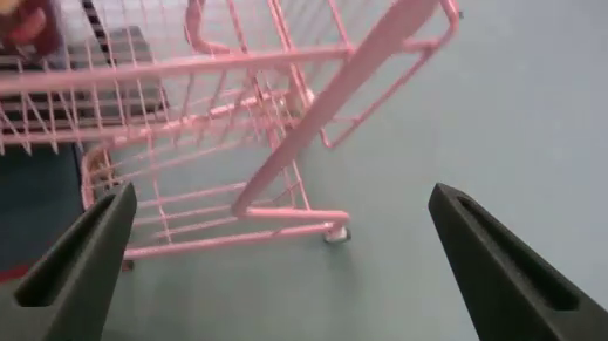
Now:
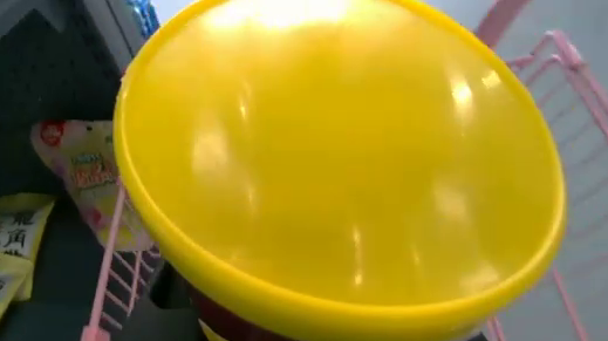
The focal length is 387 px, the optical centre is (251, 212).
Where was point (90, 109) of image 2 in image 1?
out of view
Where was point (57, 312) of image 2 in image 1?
out of view
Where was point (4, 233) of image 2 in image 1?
out of view
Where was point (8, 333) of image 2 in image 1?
out of view
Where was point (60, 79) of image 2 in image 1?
out of view
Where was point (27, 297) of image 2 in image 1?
out of view
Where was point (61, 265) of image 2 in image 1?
out of view
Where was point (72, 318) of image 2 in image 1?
out of view
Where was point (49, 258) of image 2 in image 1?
out of view
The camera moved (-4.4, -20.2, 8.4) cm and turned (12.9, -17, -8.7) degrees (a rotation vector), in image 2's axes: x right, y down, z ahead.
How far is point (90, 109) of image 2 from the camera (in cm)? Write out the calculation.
Same point in image 1: out of view, so can't triangulate
Depth ≈ 50.1 cm
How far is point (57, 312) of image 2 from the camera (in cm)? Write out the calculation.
Same point in image 1: out of view, so can't triangulate
Depth ≈ 57.0 cm
